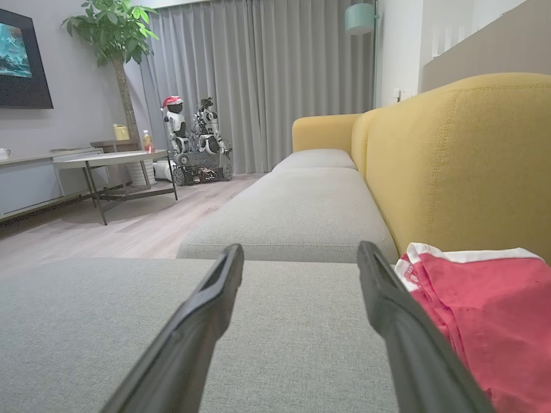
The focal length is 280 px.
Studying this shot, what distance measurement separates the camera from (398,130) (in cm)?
77.1

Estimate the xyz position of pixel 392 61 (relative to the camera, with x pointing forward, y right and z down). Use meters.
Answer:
(2.384, 0.977, -1.211)

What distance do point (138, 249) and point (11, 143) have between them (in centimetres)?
171.9

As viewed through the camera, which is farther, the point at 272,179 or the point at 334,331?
the point at 272,179

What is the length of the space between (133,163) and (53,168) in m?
1.07

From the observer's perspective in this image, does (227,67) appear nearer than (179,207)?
No

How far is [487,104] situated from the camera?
0.47 meters

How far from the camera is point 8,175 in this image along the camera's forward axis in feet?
6.67

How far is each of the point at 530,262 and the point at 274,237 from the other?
0.51 meters

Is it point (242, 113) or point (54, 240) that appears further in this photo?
point (242, 113)

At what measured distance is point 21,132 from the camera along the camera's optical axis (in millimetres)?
2451

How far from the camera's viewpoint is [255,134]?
3901 mm

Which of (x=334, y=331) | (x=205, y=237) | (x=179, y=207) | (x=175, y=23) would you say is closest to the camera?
(x=334, y=331)

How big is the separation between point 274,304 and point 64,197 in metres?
2.72

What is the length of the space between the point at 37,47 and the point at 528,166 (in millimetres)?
3440

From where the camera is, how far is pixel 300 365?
0.830ft

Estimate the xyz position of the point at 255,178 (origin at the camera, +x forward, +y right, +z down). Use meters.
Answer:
(3.582, -0.240, -0.347)

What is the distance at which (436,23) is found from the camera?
1.54 m

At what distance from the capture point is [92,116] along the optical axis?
10.347 ft

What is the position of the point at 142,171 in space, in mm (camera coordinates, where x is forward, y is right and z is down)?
(3345, -1499, -391)

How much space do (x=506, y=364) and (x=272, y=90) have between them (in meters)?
3.89

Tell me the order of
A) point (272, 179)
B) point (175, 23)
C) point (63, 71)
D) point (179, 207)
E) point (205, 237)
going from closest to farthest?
point (205, 237), point (272, 179), point (179, 207), point (63, 71), point (175, 23)

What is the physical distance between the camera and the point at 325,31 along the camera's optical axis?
135.43 inches
